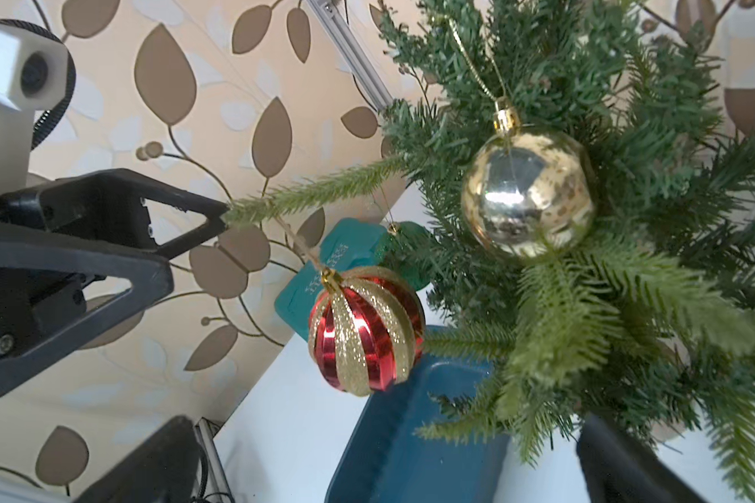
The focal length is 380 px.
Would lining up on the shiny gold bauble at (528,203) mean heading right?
yes
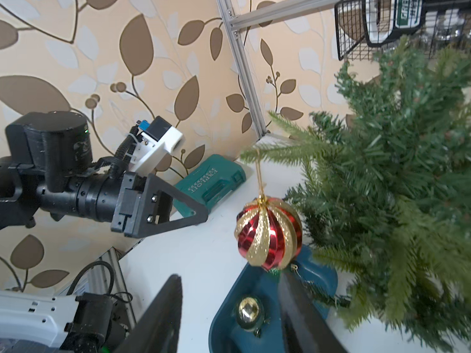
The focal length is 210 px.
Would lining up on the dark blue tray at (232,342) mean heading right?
yes
